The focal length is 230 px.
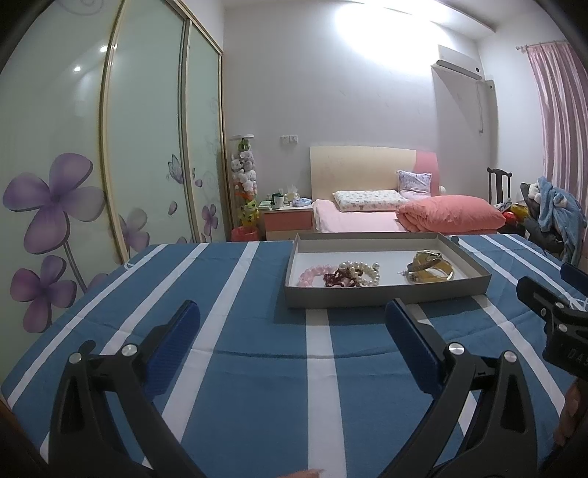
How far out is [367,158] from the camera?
2115 mm

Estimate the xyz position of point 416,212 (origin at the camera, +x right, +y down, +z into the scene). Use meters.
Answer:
(0.785, -0.174, 1.286)

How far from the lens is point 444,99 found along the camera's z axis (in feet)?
6.11

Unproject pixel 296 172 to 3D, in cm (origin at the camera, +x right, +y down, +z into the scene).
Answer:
(2.4, -69.3, 224.7)

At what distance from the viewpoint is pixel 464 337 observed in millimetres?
194

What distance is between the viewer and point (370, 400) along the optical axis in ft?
0.50

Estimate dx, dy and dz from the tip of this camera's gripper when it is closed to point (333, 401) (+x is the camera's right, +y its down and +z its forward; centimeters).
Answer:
(3.5, 10.6, 2.8)

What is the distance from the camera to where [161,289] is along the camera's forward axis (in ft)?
1.11

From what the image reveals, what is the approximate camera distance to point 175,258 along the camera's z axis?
0.46 meters

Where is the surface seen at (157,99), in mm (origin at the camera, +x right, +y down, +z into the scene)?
(-805, -830, 967)

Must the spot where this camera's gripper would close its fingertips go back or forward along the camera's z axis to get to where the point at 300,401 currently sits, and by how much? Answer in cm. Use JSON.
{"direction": "forward", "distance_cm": 3.0}

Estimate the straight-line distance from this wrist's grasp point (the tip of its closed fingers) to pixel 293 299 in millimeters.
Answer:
159

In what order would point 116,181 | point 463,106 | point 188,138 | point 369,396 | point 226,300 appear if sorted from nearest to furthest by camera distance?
point 369,396 → point 226,300 → point 116,181 → point 188,138 → point 463,106

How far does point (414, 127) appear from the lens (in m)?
2.02

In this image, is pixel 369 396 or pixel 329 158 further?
pixel 329 158

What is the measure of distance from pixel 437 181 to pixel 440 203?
48.60 inches

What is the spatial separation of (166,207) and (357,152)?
180.9 centimetres

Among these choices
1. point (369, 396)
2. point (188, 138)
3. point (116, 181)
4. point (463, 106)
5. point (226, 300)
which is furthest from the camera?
point (463, 106)

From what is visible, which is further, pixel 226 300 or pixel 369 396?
pixel 226 300

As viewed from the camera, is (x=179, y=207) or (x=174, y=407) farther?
(x=179, y=207)

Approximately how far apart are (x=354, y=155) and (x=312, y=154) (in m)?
0.42

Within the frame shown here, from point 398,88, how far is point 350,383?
271.6cm

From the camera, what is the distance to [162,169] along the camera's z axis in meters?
1.14

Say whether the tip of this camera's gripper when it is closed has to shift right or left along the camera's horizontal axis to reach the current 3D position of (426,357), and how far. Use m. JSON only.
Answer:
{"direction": "right", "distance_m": 0.049}

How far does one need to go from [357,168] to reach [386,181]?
34.9 centimetres

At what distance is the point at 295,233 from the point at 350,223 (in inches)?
25.07

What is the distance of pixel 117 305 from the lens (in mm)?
281
